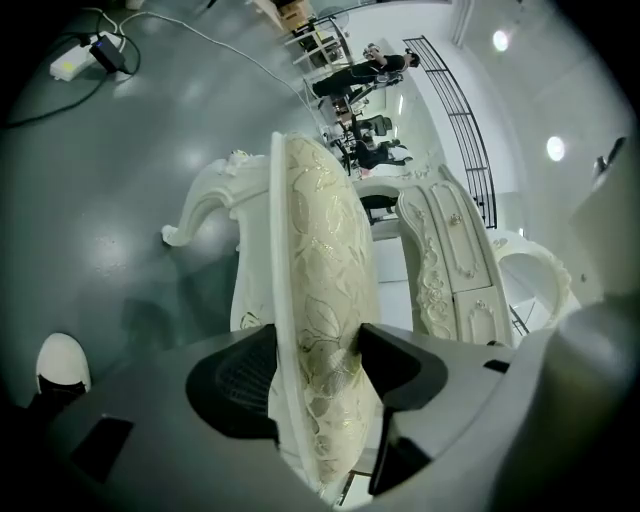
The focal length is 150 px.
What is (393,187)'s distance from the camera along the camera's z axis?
0.52 metres

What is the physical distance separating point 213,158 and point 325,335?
654 mm

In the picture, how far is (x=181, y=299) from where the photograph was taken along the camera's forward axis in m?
0.31

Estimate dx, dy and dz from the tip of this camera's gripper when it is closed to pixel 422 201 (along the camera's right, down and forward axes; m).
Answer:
(0.329, -0.225, 0.316)

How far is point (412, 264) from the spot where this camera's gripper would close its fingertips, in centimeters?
70.5

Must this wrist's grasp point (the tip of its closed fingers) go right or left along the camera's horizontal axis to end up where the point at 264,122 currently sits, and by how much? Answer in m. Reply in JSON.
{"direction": "left", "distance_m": 0.326}

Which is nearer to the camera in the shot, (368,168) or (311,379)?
(311,379)

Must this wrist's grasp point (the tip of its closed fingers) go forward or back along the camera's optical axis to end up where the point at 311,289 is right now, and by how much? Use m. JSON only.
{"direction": "back", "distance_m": 0.025}

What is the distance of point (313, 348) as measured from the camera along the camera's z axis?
0.08 meters

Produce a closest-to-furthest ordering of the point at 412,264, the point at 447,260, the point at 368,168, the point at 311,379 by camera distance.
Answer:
the point at 311,379 → the point at 447,260 → the point at 412,264 → the point at 368,168

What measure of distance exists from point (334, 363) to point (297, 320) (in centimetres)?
3.4

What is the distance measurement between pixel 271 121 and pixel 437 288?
3.822ft

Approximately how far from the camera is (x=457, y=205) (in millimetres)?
361

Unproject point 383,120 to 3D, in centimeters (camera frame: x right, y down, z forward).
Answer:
(131.8, -276.3, 238.6)

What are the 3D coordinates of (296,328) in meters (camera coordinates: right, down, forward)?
(-0.014, 0.044, 0.082)

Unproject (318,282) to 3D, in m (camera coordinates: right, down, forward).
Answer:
(-0.001, 0.017, 0.086)

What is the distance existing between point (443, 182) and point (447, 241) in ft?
0.77

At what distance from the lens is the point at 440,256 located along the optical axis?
35.7 cm

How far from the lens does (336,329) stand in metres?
0.08

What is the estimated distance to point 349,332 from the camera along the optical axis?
0.277 feet

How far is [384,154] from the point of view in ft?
6.26

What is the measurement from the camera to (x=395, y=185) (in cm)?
52.0

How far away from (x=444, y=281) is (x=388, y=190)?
0.39m

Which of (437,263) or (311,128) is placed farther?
(311,128)

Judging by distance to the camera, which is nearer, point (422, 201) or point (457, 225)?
point (457, 225)

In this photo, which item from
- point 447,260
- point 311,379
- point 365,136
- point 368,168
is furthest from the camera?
point 368,168

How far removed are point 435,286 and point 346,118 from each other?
4.41m
